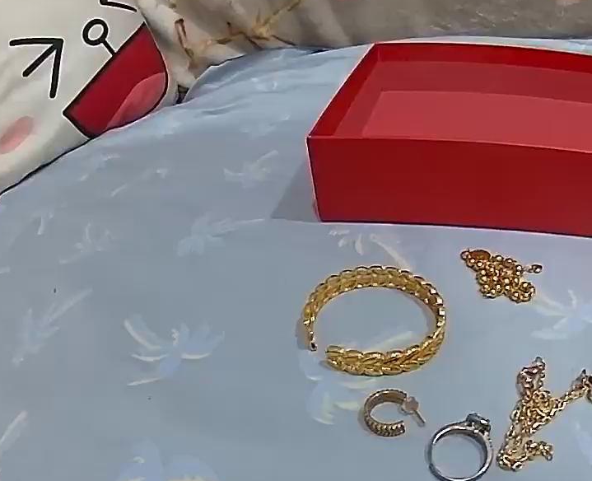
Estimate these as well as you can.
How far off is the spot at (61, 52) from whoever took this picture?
I'd estimate 18 in.
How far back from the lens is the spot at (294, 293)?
Somewhere near 9 in.
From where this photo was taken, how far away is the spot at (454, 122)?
The spot at (454, 122) sits about 15 in away.
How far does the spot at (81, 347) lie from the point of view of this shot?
That's 9 in.
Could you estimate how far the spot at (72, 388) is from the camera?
Roughly 8 in.
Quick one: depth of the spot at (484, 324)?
Maybe 7 in.
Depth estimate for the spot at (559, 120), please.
I'd say 14 in.
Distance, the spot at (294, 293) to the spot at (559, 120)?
It's about 11 in.
